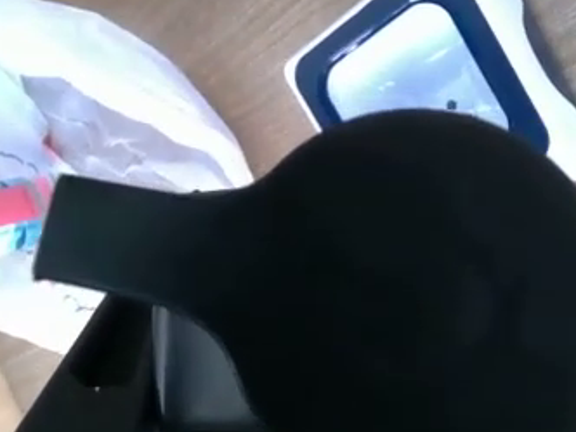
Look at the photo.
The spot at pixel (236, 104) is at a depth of 39.8 centimetres.
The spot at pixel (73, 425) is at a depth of 7.7 centimetres.
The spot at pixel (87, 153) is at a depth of 48.2 centimetres.
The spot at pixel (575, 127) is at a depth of 25.1 centimetres.
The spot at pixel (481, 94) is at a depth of 24.8 centimetres.
